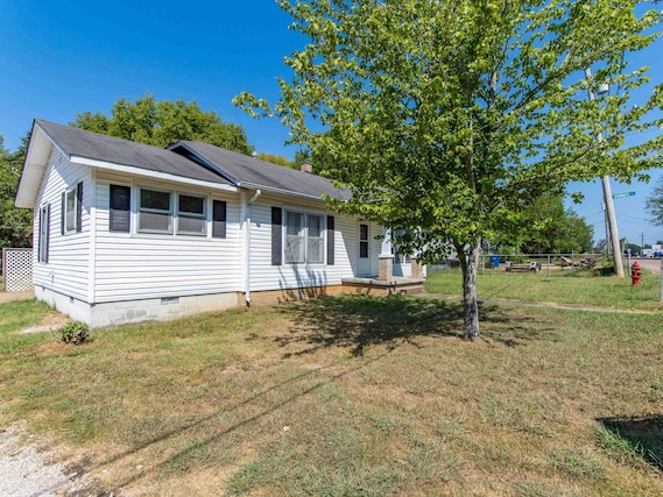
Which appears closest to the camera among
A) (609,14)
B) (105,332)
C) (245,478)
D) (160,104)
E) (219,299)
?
(245,478)

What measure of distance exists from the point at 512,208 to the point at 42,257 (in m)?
12.3

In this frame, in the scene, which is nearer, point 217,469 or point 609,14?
point 217,469

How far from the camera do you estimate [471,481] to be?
7.60 feet

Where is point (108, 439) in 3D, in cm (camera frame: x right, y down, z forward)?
(-180, 155, 297)

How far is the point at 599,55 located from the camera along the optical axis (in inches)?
184

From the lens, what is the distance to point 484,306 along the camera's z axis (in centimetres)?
906

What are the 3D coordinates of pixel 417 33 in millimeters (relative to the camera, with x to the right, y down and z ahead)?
(1119, -2785, 4607)

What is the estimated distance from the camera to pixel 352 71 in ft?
18.0

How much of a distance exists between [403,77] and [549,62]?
6.00 ft

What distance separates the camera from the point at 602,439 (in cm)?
272

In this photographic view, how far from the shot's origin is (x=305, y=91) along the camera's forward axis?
15.5ft

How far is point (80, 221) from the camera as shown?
24.4 ft

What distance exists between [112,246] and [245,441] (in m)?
5.72

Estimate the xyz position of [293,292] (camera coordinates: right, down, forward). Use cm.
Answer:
(-108, 126, 1023)

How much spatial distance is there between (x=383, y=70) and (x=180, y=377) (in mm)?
4947

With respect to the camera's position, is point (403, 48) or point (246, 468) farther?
point (403, 48)

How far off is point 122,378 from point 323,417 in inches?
105

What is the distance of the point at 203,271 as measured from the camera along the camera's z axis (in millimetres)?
8433

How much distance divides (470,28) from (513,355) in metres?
4.29

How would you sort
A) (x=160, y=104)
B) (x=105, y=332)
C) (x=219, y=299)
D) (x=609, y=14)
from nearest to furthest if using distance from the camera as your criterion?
(x=609, y=14) → (x=105, y=332) → (x=219, y=299) → (x=160, y=104)

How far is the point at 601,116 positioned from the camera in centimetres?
442

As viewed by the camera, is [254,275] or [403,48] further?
[254,275]
